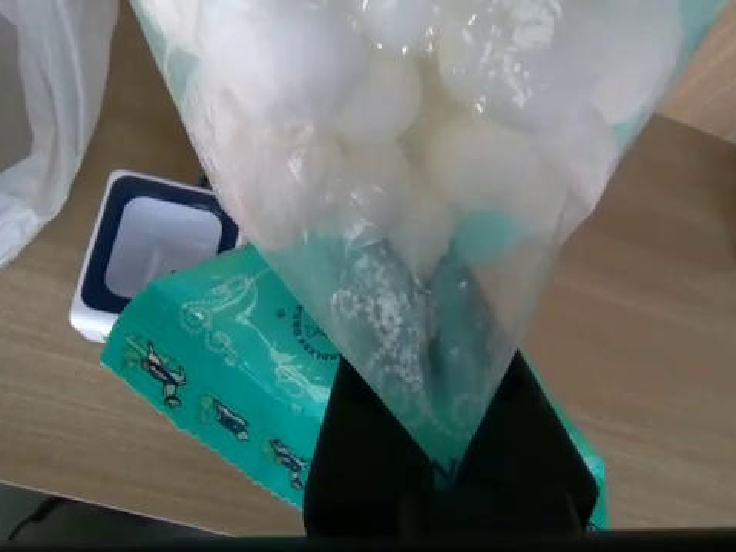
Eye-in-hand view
Prompt: Identify whichever of the scanner @ 155,253 and the point at 612,302 lies farther from the camera.
1. the point at 612,302
2. the scanner @ 155,253
Response: 1. the point at 612,302

Prompt: What's the distance from my viewpoint to the point at 693,381?
1. 0.480 m
2. 0.238 m
Response: 1. 0.480 m

Prompt: Camera distance of the point at 660,298?
1. 0.502 m
2. 5.216 m
3. 1.095 m
4. 2.390 m
Response: 1. 0.502 m

Prompt: Give the depth of the point at 117,246 relative to the camera.
1. 0.175 m
2. 0.094 m
3. 0.328 m
Response: 3. 0.328 m

Prompt: How far from the camera would you say the point at 673,247 is?
1. 0.525 m
2. 0.817 m
Response: 1. 0.525 m

Prompt: Which is the far one, the point at 169,154 or the point at 172,359?
1. the point at 169,154
2. the point at 172,359
Response: 1. the point at 169,154

